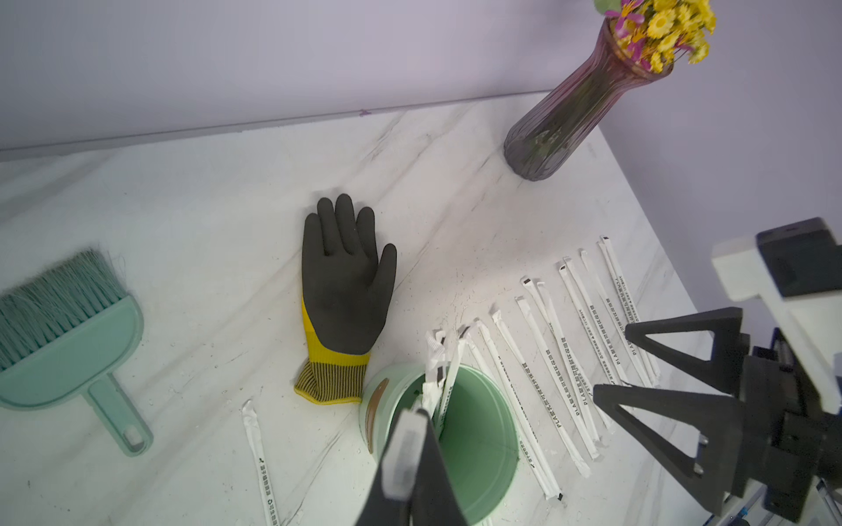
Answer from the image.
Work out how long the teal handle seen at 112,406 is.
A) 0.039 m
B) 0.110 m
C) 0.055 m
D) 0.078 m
D)
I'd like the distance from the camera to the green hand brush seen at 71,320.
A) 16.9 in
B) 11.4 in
B)
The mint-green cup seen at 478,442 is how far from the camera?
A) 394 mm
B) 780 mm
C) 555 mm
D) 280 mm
D)
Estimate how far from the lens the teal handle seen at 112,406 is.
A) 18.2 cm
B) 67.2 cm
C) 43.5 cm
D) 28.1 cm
D)
